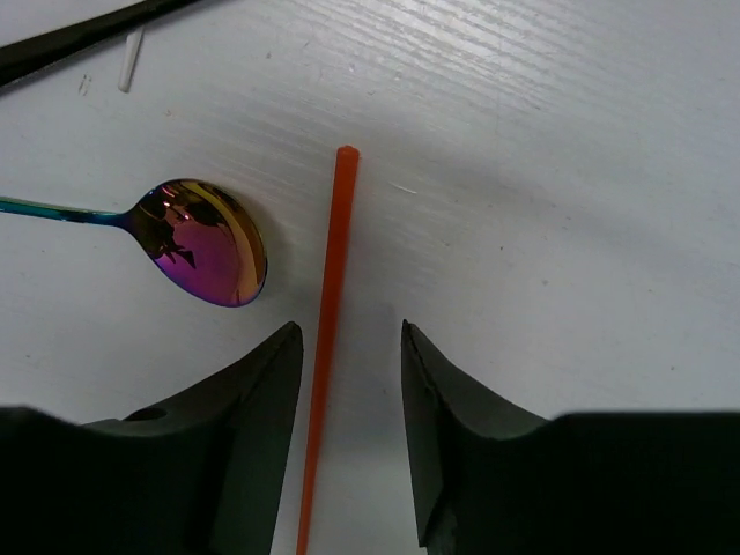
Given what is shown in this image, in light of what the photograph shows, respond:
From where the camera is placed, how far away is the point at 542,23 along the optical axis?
13.1 centimetres

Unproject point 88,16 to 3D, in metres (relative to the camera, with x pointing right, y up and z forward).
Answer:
(-0.082, 0.078, 0.131)

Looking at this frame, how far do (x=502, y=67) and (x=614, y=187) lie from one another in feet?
0.179

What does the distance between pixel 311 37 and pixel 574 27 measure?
77mm

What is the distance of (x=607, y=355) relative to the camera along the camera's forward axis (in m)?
0.172

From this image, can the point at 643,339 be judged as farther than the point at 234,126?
Yes

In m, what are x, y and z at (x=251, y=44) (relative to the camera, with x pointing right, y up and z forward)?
(-0.035, 0.071, 0.134)

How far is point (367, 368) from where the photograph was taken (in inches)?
6.89

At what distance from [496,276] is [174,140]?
11.7 cm

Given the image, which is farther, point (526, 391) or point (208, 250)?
point (526, 391)

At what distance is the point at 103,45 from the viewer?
0.134 m

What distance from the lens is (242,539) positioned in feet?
0.269

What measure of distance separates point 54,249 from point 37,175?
2.6 centimetres

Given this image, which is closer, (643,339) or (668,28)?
(668,28)

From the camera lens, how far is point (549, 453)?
0.036 metres

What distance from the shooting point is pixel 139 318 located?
0.550 ft

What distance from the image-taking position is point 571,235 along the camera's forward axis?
6.11 inches

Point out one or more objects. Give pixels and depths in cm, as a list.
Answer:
- black handle [81,32]: 13.2 cm
- orange-red chopstick [330,312]: 16.6 cm
- iridescent spoon [208,241]: 13.7 cm
- white table [555,174]: 14.7 cm
